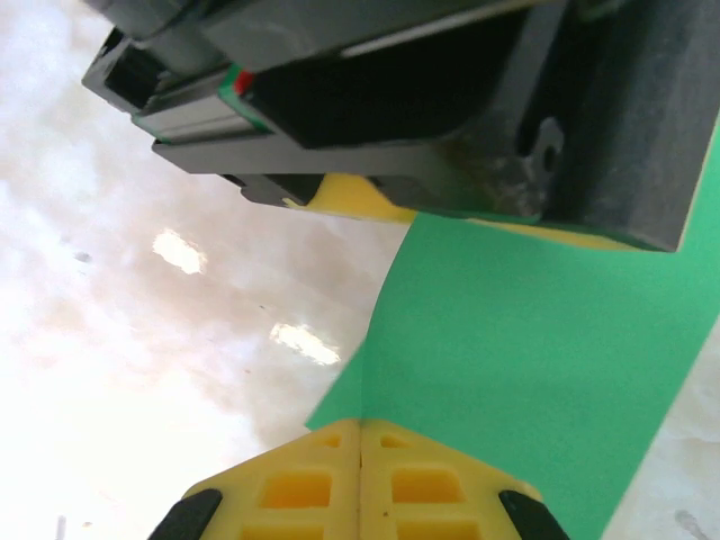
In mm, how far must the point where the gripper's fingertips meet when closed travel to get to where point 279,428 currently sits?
66

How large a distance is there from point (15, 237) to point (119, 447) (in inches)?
3.39

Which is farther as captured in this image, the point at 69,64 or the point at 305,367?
the point at 69,64

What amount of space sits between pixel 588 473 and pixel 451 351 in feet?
0.205

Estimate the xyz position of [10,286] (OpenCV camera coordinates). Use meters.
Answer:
(-0.125, 0.004, 0.157)

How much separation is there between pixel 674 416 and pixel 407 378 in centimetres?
9.7

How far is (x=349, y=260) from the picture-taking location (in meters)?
0.163

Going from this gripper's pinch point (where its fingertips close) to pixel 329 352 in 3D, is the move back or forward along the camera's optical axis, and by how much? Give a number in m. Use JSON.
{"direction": "forward", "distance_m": 0.063}

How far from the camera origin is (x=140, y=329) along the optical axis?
0.155m

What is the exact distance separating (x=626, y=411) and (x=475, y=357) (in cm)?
5.7

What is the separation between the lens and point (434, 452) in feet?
0.244

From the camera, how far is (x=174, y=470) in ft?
0.479

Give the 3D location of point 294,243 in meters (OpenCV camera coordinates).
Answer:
(-0.024, -0.011, 0.164)

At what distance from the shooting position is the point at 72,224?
0.163m

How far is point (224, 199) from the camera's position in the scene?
167 mm

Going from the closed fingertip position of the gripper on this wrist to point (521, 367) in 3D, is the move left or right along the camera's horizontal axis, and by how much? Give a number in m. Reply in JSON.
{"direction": "right", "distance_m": 0.053}

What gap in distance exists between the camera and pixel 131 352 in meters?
0.154

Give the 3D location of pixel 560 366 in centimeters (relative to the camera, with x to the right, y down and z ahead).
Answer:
(6.7, 3.1, 14.8)

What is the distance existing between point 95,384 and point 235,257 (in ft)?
0.212

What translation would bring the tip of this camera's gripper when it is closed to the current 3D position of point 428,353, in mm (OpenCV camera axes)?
(22, -9, 54)

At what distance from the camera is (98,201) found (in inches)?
6.49

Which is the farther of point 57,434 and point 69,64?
point 69,64

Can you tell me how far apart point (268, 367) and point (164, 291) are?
4.6 centimetres

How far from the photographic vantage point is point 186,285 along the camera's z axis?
0.522 ft
